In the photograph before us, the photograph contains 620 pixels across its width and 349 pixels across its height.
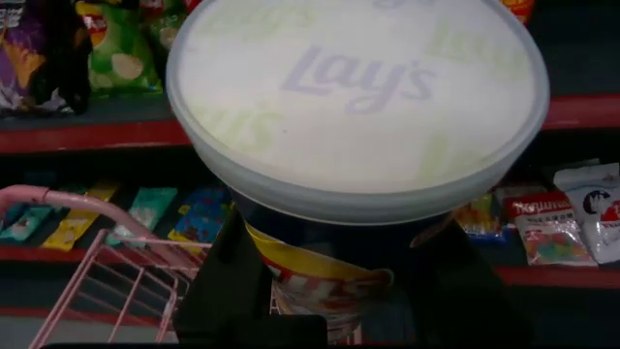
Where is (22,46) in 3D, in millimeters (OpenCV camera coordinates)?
(-489, -221, 534)

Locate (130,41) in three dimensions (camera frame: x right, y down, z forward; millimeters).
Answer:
(-319, -240, 556)

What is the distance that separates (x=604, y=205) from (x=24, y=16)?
116.1 cm

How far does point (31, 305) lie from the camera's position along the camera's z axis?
1260 millimetres

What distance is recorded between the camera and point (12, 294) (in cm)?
129.8

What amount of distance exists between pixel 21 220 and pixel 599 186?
1556mm

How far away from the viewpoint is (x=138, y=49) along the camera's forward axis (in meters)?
0.565

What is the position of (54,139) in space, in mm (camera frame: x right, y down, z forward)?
(-461, -68, 564)

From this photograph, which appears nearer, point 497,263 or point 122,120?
point 122,120

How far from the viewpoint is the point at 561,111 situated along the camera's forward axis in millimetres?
367

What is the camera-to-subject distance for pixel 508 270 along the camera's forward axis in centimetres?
64.8

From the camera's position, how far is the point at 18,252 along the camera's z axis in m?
0.909

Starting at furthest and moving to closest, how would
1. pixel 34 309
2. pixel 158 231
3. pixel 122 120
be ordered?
pixel 34 309
pixel 158 231
pixel 122 120

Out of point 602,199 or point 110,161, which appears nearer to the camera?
point 602,199

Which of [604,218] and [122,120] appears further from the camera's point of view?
[604,218]

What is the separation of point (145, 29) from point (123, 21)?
6.6 centimetres

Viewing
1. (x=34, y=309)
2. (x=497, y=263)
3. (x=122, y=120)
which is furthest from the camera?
(x=34, y=309)

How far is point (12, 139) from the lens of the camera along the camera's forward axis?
0.585 meters

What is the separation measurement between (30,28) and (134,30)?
0.530 feet

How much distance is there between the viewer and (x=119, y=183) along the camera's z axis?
3.424ft

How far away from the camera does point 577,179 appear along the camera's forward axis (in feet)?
2.333

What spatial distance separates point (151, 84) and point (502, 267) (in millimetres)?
778

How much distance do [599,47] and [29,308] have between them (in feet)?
6.134
